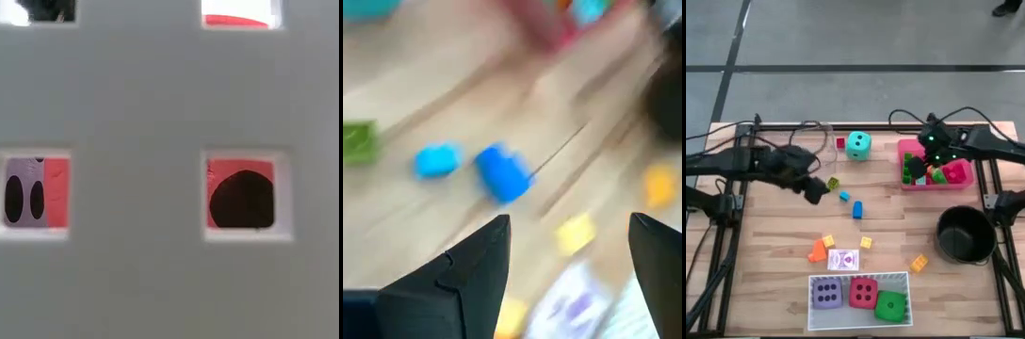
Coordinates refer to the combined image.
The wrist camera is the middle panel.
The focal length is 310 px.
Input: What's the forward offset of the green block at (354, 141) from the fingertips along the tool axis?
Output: 0.148m from the fingertips.
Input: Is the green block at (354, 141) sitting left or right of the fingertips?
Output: That's left.
